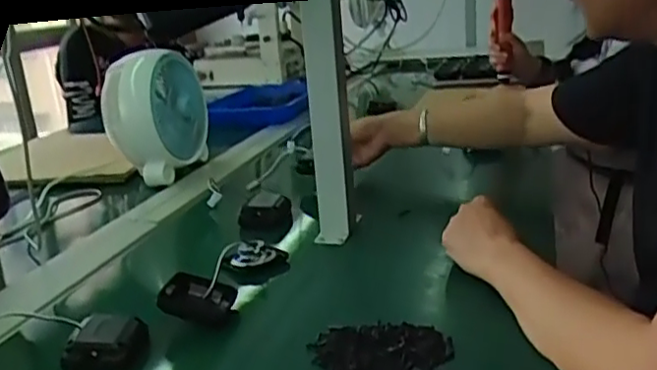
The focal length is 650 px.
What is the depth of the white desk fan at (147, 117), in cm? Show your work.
Endpoints: (154, 49), (154, 186)
Real span ≈ 25.0 cm
Span in pixels = 186 - 49 = 137 px
Distance from the camera = focal length × real span / span in pixels = 650 × 25.0 / 137 = 118.6 cm
